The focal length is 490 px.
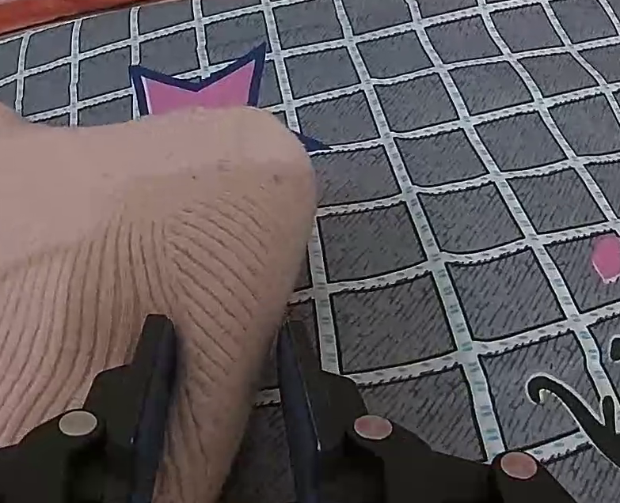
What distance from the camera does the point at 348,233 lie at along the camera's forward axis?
187 millimetres

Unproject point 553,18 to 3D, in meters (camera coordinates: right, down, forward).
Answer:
(0.153, -0.133, 0.244)

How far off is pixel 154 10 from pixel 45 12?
0.134 metres

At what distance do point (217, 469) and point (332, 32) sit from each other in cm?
23.7

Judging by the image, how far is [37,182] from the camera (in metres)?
0.172

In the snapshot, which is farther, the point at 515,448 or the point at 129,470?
the point at 515,448

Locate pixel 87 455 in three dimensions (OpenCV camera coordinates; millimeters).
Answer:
(-36, 36, 72)

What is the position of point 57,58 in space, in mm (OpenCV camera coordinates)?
(-163, -126, 270)

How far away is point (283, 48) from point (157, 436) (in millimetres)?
230

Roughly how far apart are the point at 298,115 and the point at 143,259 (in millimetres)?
132

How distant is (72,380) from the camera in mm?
113

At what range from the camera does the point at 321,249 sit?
183mm

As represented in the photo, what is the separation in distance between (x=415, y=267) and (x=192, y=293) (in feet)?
0.264

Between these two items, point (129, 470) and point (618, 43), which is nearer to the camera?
point (129, 470)

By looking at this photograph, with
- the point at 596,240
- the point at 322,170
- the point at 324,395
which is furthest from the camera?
the point at 322,170

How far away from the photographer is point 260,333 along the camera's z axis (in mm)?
127

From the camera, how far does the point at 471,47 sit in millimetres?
247

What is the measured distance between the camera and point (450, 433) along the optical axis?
12.5 centimetres

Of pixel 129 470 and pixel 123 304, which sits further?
pixel 123 304

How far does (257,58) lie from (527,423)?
22.7 cm

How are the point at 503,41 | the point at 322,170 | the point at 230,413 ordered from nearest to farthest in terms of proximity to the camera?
the point at 230,413, the point at 322,170, the point at 503,41

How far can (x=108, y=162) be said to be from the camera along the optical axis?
6.88 inches

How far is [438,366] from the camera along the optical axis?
0.141 m
